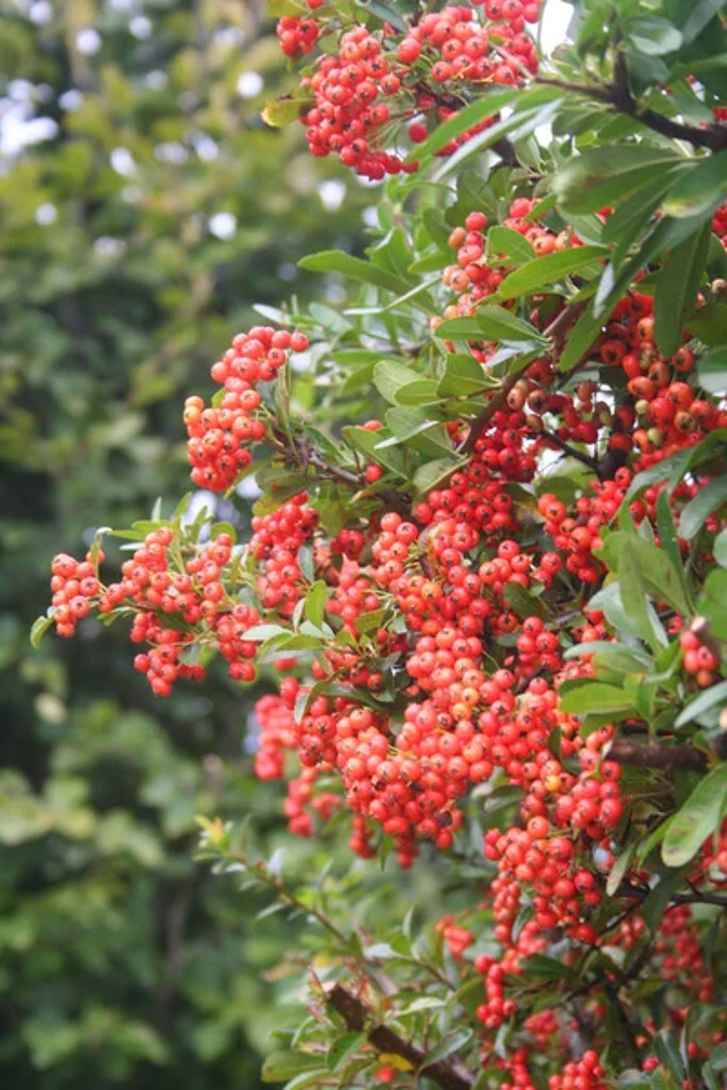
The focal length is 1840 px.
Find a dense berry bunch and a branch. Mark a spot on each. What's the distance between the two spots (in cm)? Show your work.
Dense berry bunch: at (235, 406), depth ≈ 57.0 cm
Branch: at (657, 754), depth ≈ 49.8 cm
Offset across the image ≈ 15.5 cm
Depth offset = 57.0 - 49.8 = 7.2 cm
Distance = sqrt(offset across the image^2 + depth offset^2) = sqrt(15.5^2 + 7.2^2) = 17.1 cm
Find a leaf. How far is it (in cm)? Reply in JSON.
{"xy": [678, 287], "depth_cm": 51.6}
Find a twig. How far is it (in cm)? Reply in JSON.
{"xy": [395, 1041], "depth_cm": 64.6}
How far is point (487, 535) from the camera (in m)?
0.591
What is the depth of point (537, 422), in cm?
56.8
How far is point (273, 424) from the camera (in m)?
0.587
